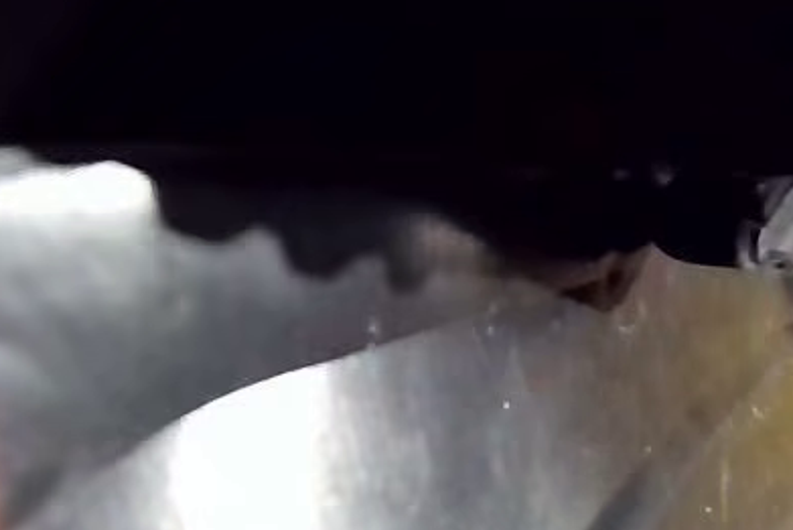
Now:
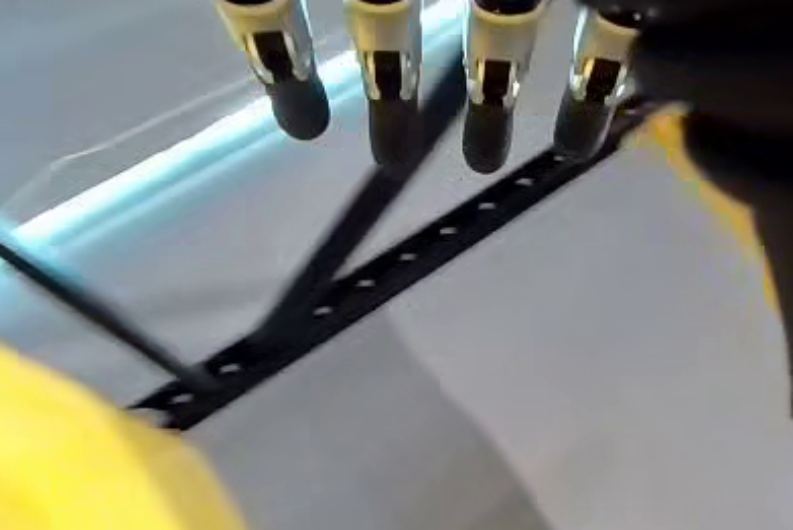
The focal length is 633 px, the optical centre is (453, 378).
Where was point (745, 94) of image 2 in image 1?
on the gripper
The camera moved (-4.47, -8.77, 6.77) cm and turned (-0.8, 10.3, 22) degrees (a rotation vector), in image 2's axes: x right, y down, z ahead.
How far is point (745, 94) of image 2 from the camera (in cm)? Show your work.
Same point in image 1: it moves with the camera, so can't triangulate
Estimated depth ~ 6.0 cm
